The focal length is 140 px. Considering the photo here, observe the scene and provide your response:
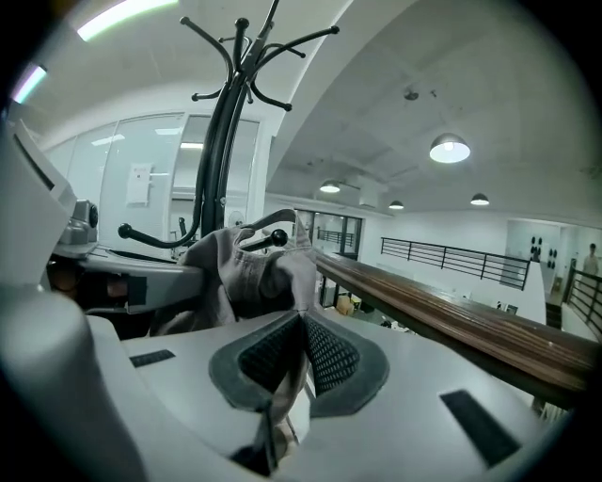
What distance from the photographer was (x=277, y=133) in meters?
1.369

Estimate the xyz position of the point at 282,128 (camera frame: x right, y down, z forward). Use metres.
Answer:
(-0.206, -1.181, 1.285)

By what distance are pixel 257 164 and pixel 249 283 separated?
1.617 metres

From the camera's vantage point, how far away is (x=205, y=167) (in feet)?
0.603

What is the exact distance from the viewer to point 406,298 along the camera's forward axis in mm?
199

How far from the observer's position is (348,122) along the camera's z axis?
2.219 metres

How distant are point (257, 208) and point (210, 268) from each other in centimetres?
144.8

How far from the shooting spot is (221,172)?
192mm

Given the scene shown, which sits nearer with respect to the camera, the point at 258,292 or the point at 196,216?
the point at 258,292

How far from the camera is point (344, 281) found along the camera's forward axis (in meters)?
0.364

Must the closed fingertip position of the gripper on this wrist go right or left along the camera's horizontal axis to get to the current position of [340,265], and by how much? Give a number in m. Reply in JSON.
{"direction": "right", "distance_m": 0.115}

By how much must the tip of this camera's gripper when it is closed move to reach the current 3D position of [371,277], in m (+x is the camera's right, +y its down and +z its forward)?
(0.158, 0.030, 0.181)

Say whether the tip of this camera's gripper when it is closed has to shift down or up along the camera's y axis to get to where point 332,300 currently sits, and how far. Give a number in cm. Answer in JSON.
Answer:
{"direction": "down", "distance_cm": 266.5}

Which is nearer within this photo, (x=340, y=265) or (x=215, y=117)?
(x=215, y=117)

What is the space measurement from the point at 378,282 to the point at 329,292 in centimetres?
622.5

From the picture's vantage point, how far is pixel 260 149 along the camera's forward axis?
1.400 metres

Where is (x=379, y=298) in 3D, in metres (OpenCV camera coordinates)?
(0.154, 0.118, 0.251)

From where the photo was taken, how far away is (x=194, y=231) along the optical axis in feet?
0.627

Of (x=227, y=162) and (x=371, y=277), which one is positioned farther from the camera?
(x=371, y=277)

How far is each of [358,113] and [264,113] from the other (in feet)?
5.648

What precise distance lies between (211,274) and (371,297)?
0.963 ft

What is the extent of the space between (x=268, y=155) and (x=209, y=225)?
1.561 metres

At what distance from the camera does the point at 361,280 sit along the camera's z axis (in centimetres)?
30.6

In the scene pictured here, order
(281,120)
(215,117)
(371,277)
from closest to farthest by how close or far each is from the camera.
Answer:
(215,117) → (371,277) → (281,120)

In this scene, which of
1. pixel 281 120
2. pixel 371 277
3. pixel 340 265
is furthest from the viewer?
pixel 281 120

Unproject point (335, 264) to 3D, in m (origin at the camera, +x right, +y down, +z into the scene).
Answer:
(0.099, 0.073, 0.411)

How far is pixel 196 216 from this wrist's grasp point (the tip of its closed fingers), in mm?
196
